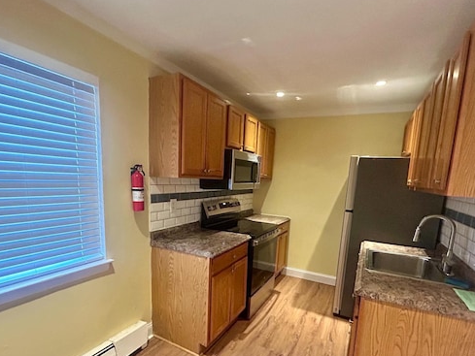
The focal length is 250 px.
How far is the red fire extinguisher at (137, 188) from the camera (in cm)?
197.2
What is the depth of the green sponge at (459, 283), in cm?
151.0
